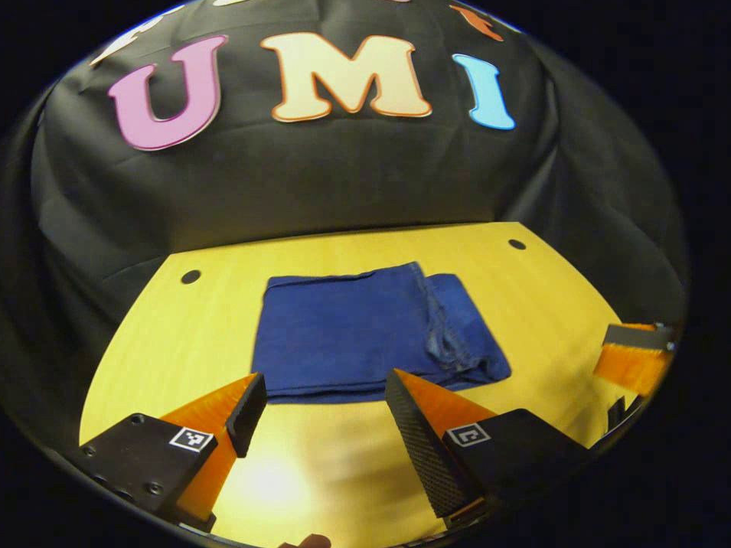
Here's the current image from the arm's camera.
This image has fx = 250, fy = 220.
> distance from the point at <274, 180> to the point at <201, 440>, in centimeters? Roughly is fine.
Roughly 49cm.
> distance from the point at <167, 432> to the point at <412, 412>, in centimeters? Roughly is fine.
Roughly 11cm.
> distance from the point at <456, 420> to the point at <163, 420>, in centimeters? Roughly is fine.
Roughly 13cm.
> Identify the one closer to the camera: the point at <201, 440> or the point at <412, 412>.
The point at <201, 440>.
